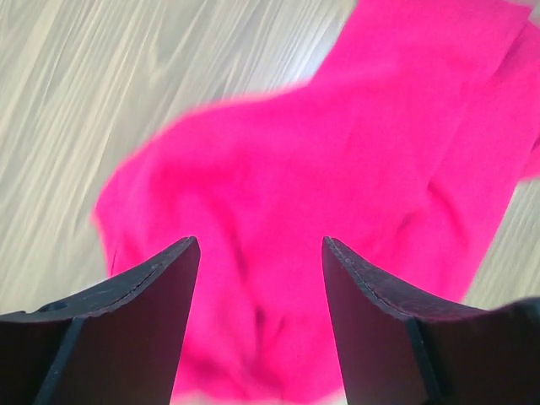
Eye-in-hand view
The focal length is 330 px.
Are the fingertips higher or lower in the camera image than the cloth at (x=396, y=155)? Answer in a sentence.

The fingertips are lower in the camera image.

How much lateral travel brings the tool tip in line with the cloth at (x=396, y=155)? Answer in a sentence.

The lateral offset of the cloth at (x=396, y=155) from the gripper fingertips is 121 mm right.

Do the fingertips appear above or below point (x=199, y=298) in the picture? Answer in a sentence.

In the picture, the fingertips are above point (x=199, y=298).

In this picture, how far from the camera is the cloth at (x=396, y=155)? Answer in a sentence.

Relative to the camera, the cloth at (x=396, y=155) sits at a depth of 304 mm.

